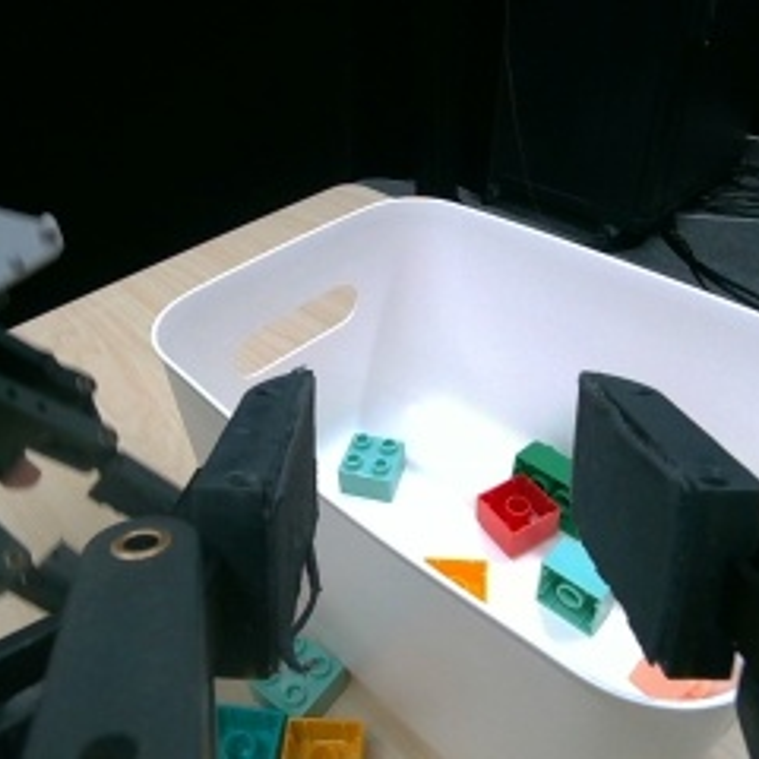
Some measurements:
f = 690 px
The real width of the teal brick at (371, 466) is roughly 35 mm.
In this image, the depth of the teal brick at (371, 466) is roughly 387 mm.
